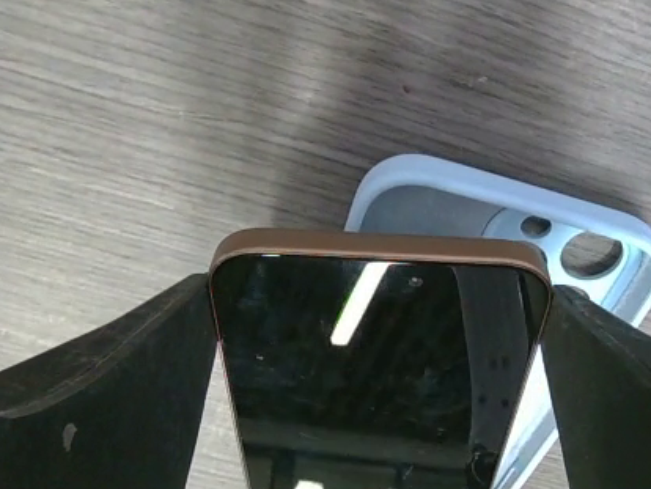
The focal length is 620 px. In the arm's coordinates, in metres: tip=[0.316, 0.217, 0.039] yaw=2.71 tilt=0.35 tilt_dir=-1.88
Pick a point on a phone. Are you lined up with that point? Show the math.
Phone: at (378, 352)
Spot straight below the gripper: (377, 296)
Error right in the image ≈ 0.001 m
Error up in the image ≈ -0.004 m
Image right, in the arm's axes = (cos(yaw), sin(yaw)) = (cos(2.71), sin(2.71)) = (-0.908, 0.418)
Image up, in the arm's axes = (-sin(yaw), cos(yaw)) = (-0.418, -0.908)
Move = error right * image right + error up * image up = 0.001 * (-0.908, 0.418) + (-0.004) * (-0.418, -0.908) = (0.001, 0.004) m
Goal = tip + move = (0.316, 0.217) + (0.001, 0.004) = (0.317, 0.221) m
Length of the move = sqrt(0.001^2 + 0.004^2) = 0.004 m
Lined up (within 0.02 m)? 0.004 < 0.02, so yes
